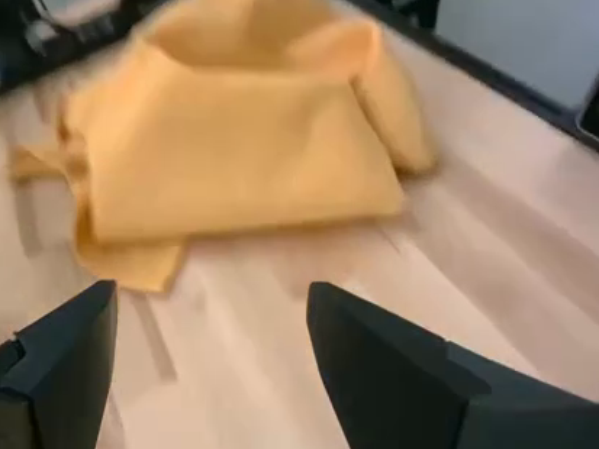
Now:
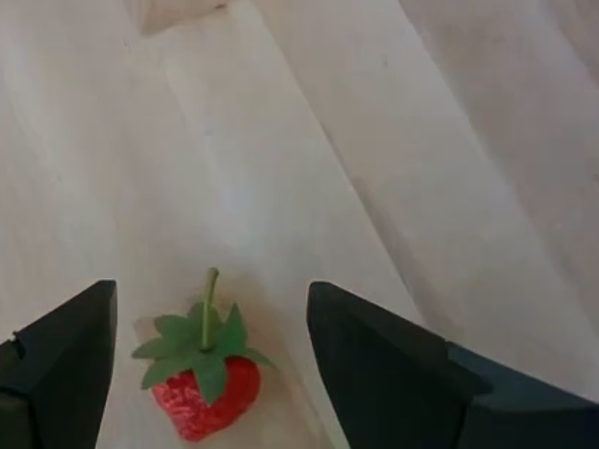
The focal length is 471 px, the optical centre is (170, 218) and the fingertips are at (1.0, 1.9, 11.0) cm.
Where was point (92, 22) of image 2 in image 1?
[263, 294]
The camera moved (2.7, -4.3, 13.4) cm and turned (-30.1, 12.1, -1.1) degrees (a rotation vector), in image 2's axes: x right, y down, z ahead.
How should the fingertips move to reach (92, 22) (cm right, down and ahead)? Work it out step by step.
Match in image 1: (263, 294)
Lens distortion: small
Corrected for the turn = (263, 294) rotated by (30.1, -12.1, 1.1) degrees = (163, 39)
Shift in x = 163 - 92 = 71 px
Pixels from centre = 163 - 170 = -7 px
Depth = (focal length * move right - pixels from centre * move ahead) / shift = (471 * 2.7 - (-7) * 13.4) / 71 = (1271.7 - (-93.8)) / 71 = 1365.5 / 71 = 19.2 cm
Right of the camera = (x - centre x) * depth / focal length = (92 - 170) * 19.2 / 471 = -3.2 cm
Down from the camera = (y - centre y) * depth / focal length = (22 - 218) * 19.2 / 471 = -8.0 cm
From the fingertips = (right, down, depth) - fingertips = (-3.2, -8.0, 19.2) - (1.0, 1.9, 11.0) = (-4.2, -9.9, 8.2) cm
Between the fingers? no
